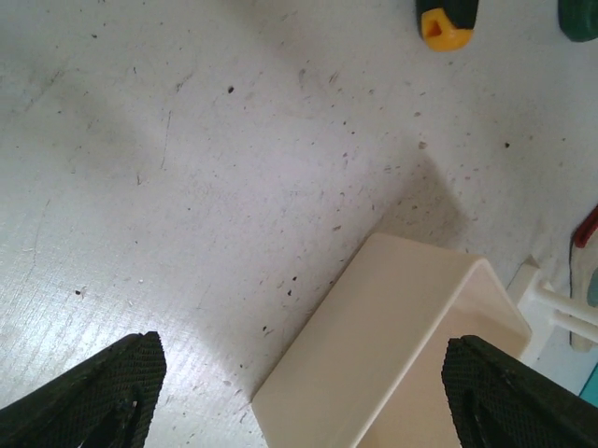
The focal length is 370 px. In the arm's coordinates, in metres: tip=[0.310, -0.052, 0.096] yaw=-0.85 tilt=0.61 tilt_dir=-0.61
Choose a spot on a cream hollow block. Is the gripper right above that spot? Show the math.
Cream hollow block: at (356, 382)
Where the gripper would land: (198, 252)
Offset right in the picture ~ 0.051 m
Offset up in the picture ~ -0.060 m
Picture right, in the arm's axes = (cos(yaw), sin(yaw)) = (cos(-0.85), sin(-0.85)) = (0.660, -0.751)
Picture up, in the arm's axes = (-sin(yaw), cos(yaw)) = (0.751, 0.660)
Move = offset right * picture right + offset up * picture up = 0.051 * (0.660, -0.751) + (-0.060) * (0.751, 0.660) = (-0.011, -0.078) m
Goal = tip + move = (0.310, -0.052) + (-0.011, -0.078) = (0.299, -0.130) m
Distance to move = sqrt((-0.011)**2 + (-0.078)**2) = 0.079 m
Lined up (within 0.02 m)? 0.079 >= 0.02, so no
